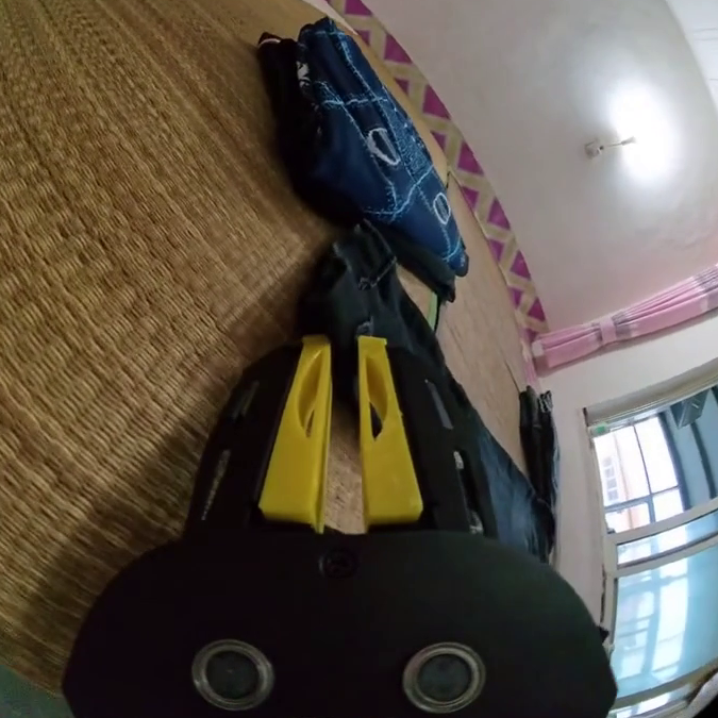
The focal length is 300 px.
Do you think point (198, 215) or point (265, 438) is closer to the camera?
Point (265, 438).

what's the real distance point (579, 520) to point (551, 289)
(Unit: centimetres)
155.3 cm.

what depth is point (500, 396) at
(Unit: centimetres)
70.6 cm.

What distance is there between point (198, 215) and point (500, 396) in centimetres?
74.0 cm.

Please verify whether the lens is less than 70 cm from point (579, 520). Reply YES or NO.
NO.

